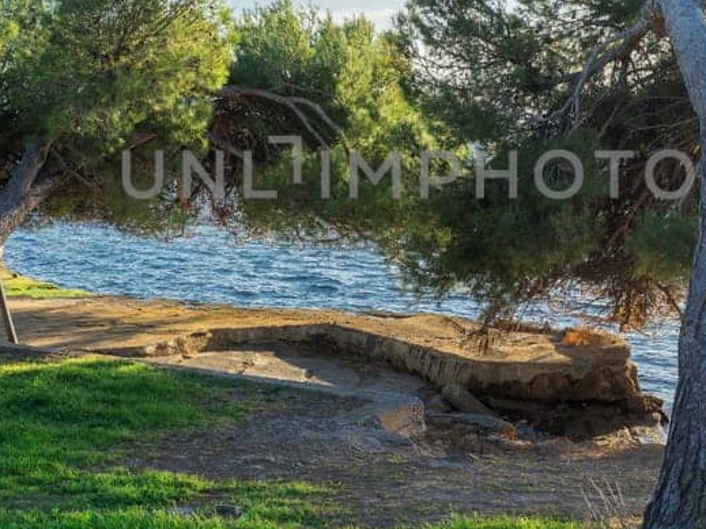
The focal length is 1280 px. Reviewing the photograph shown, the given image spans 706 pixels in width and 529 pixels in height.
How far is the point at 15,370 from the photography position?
13863mm

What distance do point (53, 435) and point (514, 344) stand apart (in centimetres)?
924

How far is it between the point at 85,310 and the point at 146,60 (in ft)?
21.0

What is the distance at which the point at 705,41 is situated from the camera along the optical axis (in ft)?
32.8

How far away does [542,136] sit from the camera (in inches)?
556

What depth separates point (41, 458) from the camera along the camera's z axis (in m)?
10.1

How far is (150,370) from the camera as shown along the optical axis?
14144 mm

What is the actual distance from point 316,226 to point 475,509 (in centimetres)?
963

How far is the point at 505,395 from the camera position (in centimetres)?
1699

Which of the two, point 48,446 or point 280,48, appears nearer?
point 48,446

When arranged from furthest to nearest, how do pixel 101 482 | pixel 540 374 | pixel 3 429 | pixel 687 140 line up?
pixel 540 374
pixel 687 140
pixel 3 429
pixel 101 482

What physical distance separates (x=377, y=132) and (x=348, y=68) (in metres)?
1.28

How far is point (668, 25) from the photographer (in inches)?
439

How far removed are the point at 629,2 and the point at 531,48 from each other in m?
1.31

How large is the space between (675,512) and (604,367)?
36.1ft

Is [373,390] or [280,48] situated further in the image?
[280,48]

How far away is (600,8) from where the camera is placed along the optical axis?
49.4 ft

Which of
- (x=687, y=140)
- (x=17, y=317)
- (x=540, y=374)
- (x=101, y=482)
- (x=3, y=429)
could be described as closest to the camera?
(x=101, y=482)

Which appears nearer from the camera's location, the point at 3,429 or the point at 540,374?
the point at 3,429

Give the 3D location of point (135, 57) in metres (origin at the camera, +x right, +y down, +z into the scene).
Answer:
(-2.82, -2.70, 16.70)

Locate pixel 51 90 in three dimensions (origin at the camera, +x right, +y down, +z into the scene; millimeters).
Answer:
(-3817, -2225, 16405)

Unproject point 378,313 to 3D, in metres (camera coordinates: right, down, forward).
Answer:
(0.46, 0.82, 22.05)

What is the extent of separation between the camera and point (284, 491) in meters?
9.19
